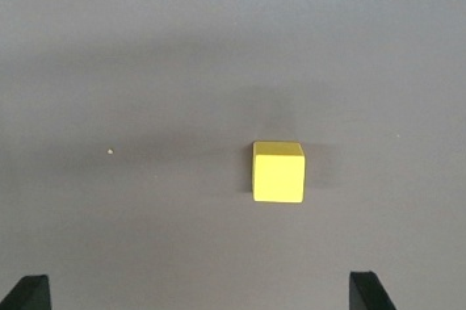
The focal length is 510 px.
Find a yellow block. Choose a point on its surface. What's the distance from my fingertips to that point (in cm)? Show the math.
Where the fingertips would meet: at (200, 283), depth ≈ 16.4 cm
Yellow block: at (277, 174), depth ≈ 51.2 cm
Forward = object depth - fingertip depth = 51.2 - 16.4 = 34.8 cm
Right of the fingertips ≈ 5.4 cm
Down from the fingertips ≈ 1.7 cm
Straight-line distance = √(forward² + right² + down²) = √(34.8² + 5.4² + 1.7²) = 35.3 cm
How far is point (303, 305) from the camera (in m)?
0.590
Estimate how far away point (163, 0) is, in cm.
52.0
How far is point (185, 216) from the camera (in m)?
0.570
